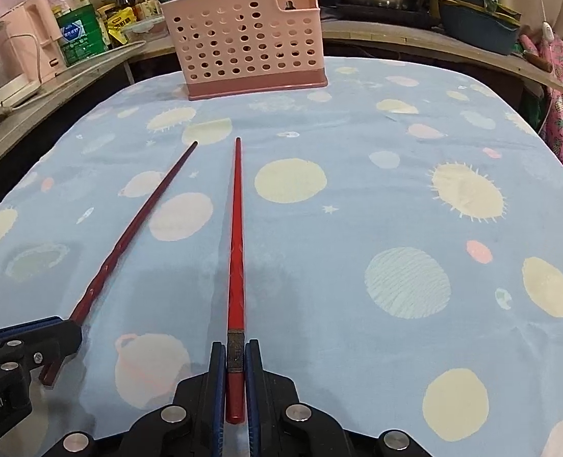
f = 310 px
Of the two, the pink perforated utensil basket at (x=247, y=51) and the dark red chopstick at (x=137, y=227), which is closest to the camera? dark red chopstick
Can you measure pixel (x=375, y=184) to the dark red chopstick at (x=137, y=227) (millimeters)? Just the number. 174
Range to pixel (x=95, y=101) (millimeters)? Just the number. 519
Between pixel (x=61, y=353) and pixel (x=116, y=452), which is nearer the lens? pixel (x=116, y=452)
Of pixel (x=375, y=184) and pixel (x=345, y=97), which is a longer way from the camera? pixel (x=345, y=97)
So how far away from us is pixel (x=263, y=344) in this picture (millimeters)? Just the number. 143
